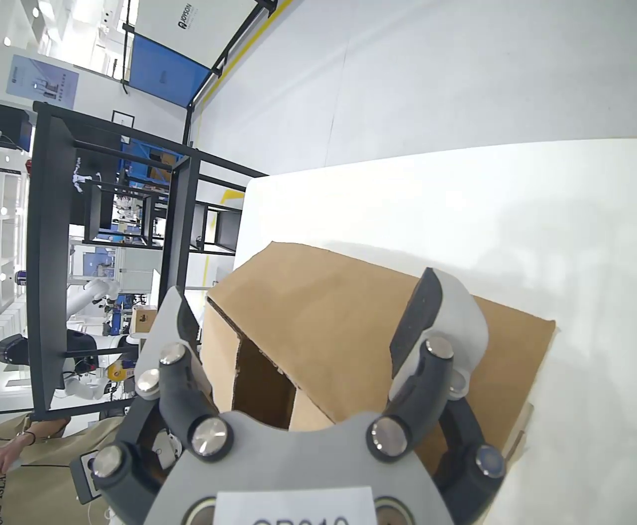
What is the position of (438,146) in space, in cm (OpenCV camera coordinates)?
(48.0, -43.9, 83.8)

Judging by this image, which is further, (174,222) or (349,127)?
(349,127)

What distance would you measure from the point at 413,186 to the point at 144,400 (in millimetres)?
284

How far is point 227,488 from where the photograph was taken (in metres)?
0.056

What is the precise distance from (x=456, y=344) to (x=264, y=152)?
6.793 feet

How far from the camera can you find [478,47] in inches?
28.48

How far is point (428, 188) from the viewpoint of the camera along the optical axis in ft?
0.815

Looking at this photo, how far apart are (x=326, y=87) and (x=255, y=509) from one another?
170.9 cm

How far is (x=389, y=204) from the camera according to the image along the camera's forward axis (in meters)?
0.287

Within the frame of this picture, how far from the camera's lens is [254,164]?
1.992m

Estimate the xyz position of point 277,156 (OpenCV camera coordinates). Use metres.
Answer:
(-0.218, -0.792, 1.717)

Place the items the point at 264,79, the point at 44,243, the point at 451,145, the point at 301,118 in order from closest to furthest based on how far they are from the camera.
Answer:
1. the point at 44,243
2. the point at 451,145
3. the point at 301,118
4. the point at 264,79

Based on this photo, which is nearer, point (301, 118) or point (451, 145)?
point (451, 145)

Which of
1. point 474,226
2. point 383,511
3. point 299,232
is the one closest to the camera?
point 383,511

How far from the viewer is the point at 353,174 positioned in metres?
0.336

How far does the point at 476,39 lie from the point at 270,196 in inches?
37.24

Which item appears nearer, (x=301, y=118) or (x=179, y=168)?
(x=179, y=168)

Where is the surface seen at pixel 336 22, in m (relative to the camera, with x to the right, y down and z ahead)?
(0.180, -1.457, 1.305)

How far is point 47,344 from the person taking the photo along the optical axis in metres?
0.670

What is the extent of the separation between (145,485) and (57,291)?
1.035 meters

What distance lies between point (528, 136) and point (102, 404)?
145.6cm

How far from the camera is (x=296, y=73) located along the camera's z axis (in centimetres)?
160.0

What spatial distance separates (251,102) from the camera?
2.119 meters
